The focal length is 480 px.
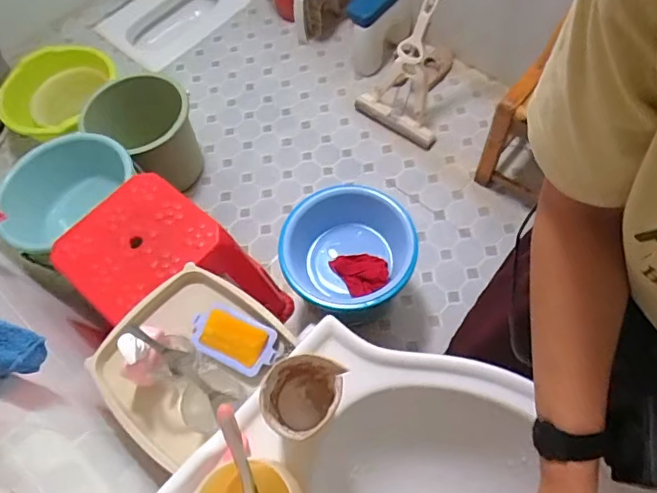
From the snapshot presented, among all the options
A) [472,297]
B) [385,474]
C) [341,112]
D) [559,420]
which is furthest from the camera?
[341,112]

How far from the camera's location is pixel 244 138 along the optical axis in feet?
5.408

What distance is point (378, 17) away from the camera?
1599mm

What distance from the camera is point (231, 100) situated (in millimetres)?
1735

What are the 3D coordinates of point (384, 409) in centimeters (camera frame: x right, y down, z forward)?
(6.5, 18.9, 55.0)

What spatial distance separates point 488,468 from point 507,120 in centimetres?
97.5

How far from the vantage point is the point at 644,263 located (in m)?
0.333

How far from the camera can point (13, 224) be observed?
1355 millimetres

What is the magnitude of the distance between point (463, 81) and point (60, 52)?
53.15 inches

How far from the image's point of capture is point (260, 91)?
1.716 metres

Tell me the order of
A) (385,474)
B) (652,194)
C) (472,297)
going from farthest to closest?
(472,297) → (385,474) → (652,194)

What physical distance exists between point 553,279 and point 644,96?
167 millimetres

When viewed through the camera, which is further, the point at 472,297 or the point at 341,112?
the point at 341,112

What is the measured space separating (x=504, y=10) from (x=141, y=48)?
137.2 centimetres

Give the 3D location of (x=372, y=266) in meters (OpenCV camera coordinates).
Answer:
(0.112, 0.052, 1.210)

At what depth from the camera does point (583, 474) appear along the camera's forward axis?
36.4cm

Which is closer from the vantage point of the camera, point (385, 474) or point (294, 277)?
point (385, 474)

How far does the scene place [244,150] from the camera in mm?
1628

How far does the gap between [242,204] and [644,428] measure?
4.311 ft

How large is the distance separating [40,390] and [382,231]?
0.794 metres

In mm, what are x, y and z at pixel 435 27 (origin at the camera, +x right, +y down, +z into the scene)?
(317, -647, 1401)

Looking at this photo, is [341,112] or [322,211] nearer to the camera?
[322,211]

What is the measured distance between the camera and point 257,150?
163.3 centimetres
